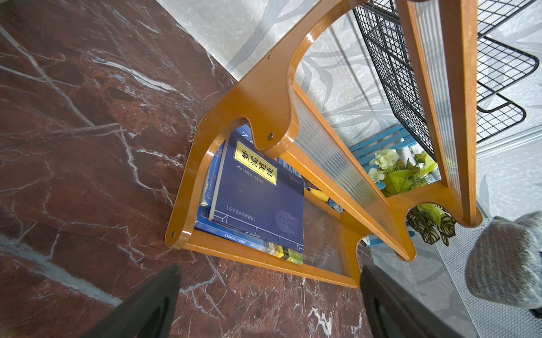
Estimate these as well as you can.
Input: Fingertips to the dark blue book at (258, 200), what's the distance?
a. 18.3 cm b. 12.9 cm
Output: a
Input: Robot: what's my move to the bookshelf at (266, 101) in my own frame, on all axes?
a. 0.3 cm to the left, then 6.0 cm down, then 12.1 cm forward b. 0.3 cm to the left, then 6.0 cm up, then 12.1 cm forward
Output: b
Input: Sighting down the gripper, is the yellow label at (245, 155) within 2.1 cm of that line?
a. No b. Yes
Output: a
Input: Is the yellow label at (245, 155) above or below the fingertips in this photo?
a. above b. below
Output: a
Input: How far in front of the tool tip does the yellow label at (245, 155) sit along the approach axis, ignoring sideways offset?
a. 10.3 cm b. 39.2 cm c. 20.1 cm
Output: c
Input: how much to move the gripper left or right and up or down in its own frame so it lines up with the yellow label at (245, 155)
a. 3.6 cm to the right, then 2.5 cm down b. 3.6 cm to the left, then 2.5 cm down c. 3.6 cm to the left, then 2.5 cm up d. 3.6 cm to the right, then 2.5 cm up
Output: b
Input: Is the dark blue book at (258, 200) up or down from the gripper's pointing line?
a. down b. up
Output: a
